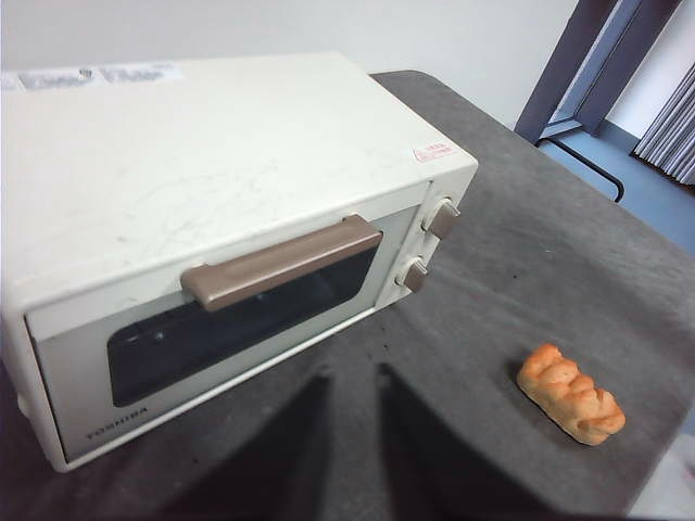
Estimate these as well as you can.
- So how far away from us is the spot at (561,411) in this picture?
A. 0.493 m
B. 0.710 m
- A
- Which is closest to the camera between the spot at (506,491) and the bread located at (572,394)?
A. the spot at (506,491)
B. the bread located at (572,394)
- A
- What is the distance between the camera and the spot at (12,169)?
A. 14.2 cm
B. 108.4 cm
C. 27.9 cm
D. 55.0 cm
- C
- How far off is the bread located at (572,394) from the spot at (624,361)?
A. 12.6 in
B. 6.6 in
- B
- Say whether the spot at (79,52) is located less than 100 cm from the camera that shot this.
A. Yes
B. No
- A
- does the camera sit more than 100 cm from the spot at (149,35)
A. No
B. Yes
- A
